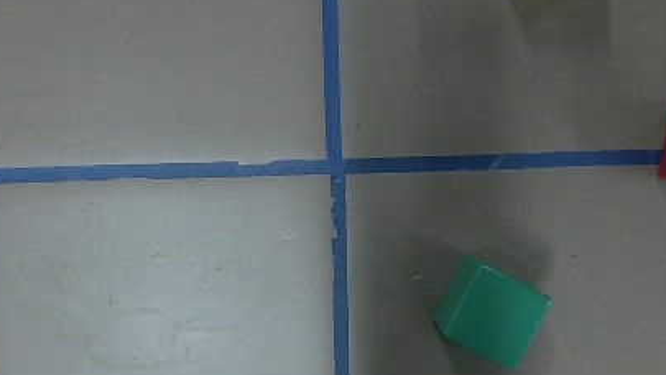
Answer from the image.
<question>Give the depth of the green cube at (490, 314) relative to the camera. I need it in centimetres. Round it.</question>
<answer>Somewhere near 45 cm.</answer>
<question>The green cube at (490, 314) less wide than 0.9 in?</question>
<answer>no</answer>
